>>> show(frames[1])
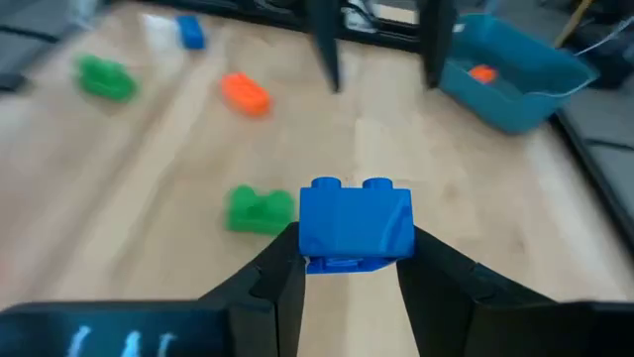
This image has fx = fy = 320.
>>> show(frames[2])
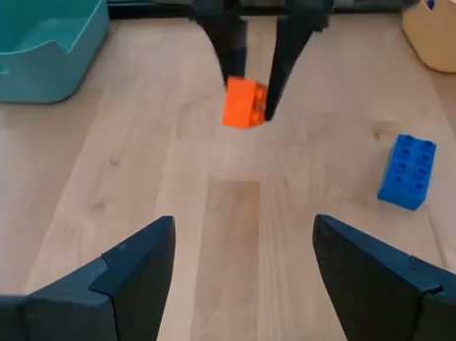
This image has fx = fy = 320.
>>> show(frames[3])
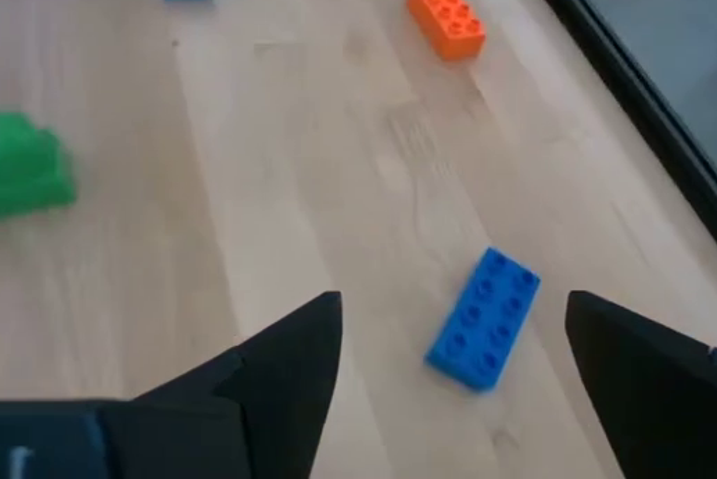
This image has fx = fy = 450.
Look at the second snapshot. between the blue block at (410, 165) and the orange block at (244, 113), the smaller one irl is the orange block.
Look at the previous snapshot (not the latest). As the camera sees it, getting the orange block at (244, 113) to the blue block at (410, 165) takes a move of 5.8 inches right, 1.2 inches down and 2.5 inches forward.
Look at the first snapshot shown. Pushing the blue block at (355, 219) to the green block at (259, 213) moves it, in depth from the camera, farther
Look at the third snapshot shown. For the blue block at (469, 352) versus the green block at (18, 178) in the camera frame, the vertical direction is down.
